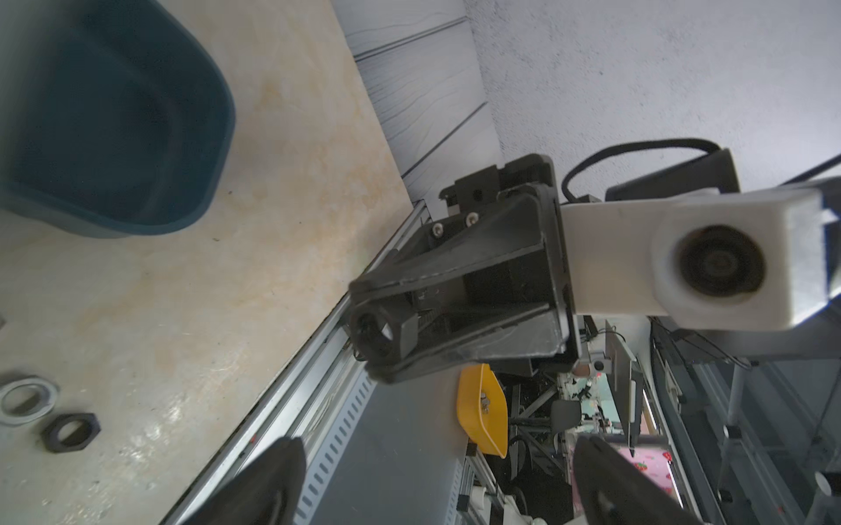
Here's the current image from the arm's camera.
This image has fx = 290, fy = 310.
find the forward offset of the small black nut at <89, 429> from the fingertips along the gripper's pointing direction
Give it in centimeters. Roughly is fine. Around 6 centimeters to go.
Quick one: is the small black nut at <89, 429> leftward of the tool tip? yes
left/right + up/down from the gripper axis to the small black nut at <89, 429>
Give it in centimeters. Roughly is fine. You'd move 22 centimeters to the left and 8 centimeters down.
